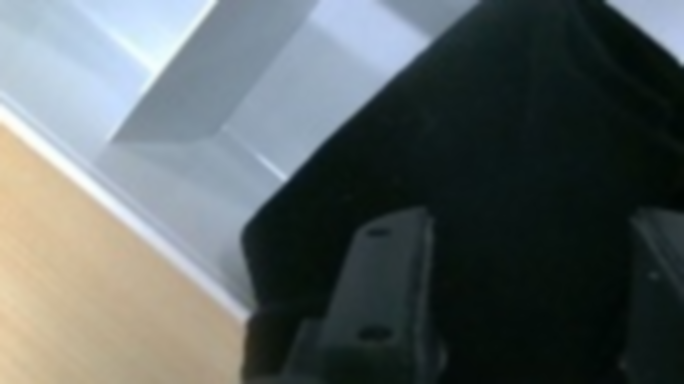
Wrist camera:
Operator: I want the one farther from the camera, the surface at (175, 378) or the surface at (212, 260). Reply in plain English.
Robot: Comparing the surface at (175, 378) with the surface at (212, 260), the object at greater depth is the surface at (175, 378).
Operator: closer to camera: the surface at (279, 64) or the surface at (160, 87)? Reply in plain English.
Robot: From the camera's viewpoint, the closer of the surface at (279, 64) and the surface at (160, 87) is the surface at (160, 87).
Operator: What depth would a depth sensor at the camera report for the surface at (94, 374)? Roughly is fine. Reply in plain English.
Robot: The distance between the lens and the surface at (94, 374) is 25 centimetres.
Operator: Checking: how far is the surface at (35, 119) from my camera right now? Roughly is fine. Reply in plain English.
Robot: The distance between the lens and the surface at (35, 119) is 17 centimetres.
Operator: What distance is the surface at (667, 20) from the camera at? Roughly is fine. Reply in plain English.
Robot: The distance from the camera to the surface at (667, 20) is 21 centimetres.
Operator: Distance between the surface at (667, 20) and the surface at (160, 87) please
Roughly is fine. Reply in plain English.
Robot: The estimated distance from the surface at (160, 87) to the surface at (667, 20) is 13 centimetres.
